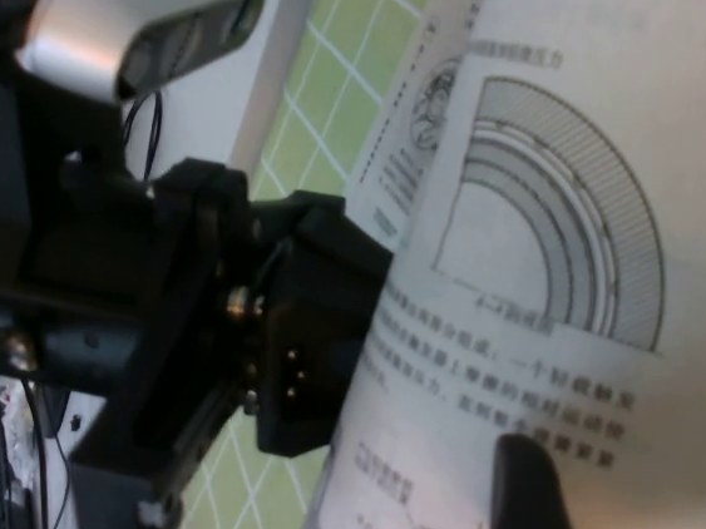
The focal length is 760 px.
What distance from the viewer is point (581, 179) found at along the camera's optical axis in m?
0.11

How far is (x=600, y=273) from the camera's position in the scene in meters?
0.11

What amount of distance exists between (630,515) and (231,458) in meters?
0.35

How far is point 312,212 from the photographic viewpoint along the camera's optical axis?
0.22 metres

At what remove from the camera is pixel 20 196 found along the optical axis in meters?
0.19

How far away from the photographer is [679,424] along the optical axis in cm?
11.0

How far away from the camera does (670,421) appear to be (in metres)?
0.11

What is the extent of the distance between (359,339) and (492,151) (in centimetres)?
8.2

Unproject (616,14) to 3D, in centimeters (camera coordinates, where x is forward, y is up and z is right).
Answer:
(10.9, 3.6, 3.7)

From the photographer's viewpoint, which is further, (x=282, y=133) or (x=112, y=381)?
(x=282, y=133)

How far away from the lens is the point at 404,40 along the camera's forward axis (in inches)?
13.87

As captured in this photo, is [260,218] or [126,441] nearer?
[126,441]

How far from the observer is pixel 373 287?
192mm

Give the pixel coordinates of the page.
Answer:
(534, 258)

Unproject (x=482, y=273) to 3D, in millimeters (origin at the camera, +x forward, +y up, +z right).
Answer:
(123, -2, 21)

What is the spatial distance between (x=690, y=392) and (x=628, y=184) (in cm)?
3.1
